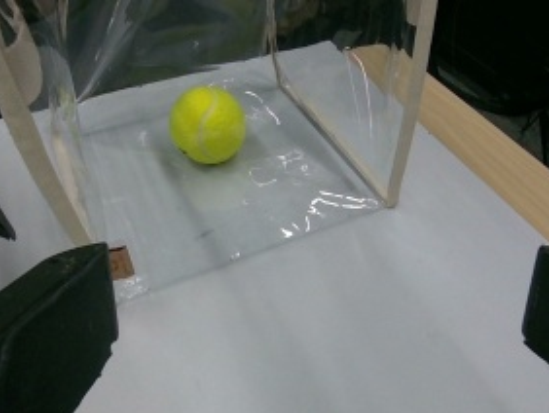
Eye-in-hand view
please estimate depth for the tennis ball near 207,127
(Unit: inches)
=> About 14 inches from the camera.
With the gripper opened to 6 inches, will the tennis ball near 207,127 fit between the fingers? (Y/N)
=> Y
